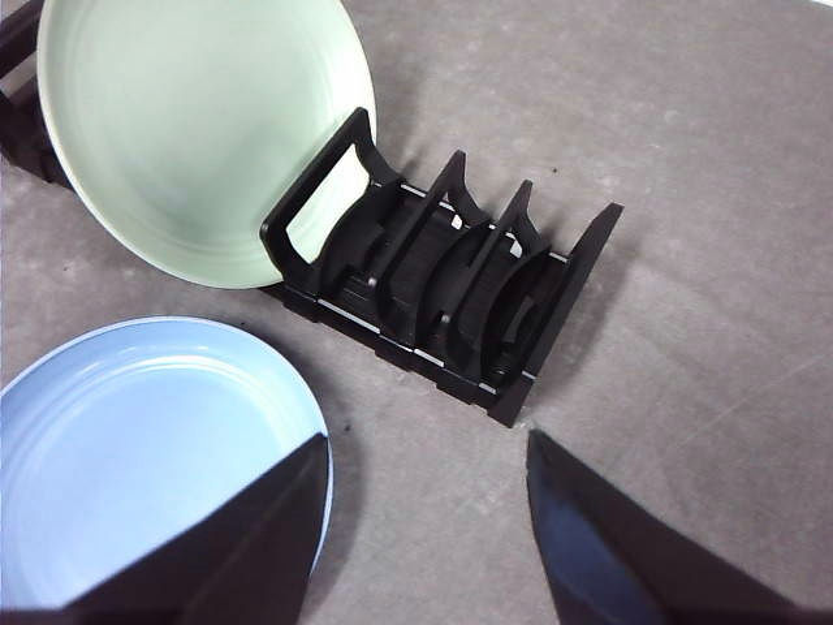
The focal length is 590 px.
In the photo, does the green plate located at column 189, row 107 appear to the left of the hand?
yes
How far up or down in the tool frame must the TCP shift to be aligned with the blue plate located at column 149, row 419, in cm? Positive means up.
-10.7
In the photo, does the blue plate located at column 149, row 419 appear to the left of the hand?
yes
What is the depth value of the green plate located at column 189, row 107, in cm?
32.8
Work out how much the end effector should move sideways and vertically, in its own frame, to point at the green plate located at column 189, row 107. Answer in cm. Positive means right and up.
(-13.2, 5.9)
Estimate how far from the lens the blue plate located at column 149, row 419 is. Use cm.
33.5
